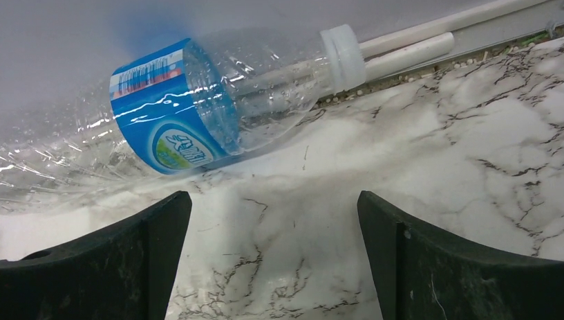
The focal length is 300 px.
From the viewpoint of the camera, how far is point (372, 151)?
0.17 metres

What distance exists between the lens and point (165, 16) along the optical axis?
14.4 cm

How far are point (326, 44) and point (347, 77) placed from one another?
1.8cm

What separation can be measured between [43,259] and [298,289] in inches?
4.65

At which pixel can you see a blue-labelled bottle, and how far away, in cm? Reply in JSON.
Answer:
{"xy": [200, 110], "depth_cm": 13.3}

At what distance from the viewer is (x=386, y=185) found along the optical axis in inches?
6.33

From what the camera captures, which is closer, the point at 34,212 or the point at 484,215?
the point at 484,215

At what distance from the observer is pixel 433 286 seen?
75 mm

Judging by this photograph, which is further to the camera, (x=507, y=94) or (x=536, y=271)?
(x=507, y=94)

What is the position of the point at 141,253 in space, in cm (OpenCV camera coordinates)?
(-4.7, 3.1, 10.0)

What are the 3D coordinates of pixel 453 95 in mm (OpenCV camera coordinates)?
(95, -36, 164)

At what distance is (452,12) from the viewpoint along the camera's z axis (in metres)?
0.18

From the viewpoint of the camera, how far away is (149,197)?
0.19 metres

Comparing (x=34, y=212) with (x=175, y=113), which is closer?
(x=175, y=113)

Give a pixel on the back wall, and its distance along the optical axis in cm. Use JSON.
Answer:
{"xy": [74, 28], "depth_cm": 14.0}

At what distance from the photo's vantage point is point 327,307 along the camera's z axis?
0.15 meters

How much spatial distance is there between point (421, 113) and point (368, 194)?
0.208ft

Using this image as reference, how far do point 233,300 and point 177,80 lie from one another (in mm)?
118

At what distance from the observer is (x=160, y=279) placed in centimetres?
11.4
